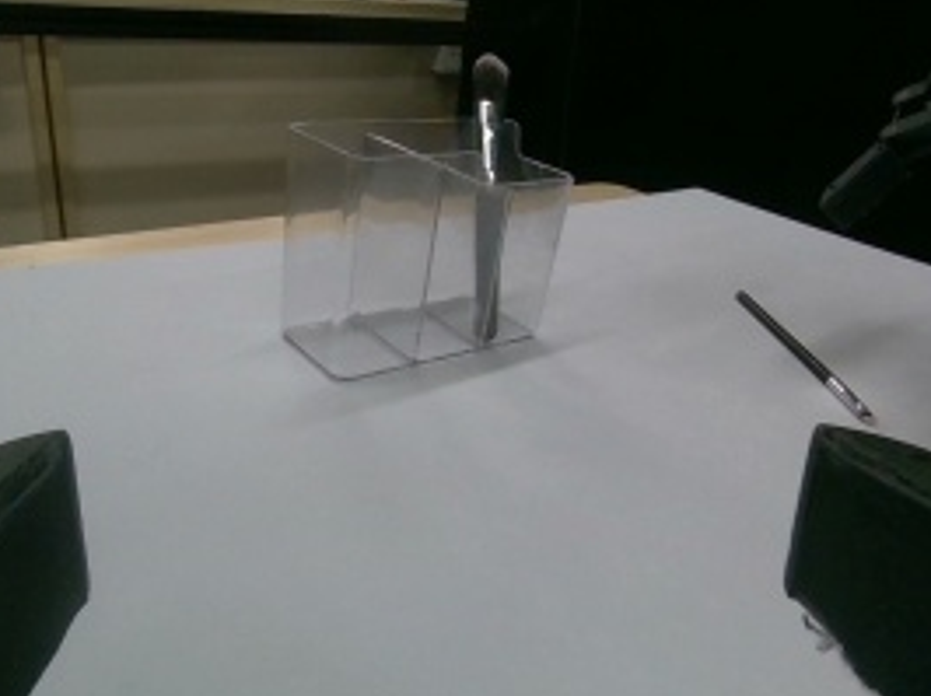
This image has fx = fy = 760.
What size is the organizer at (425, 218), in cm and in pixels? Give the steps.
True size ≈ 13.0 cm
Edge pixels: (285, 250), (554, 250)
Size in the image = 554 - 285 = 269 px
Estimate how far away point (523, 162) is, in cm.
37.9
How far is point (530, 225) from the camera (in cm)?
35.3
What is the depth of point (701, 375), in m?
0.38
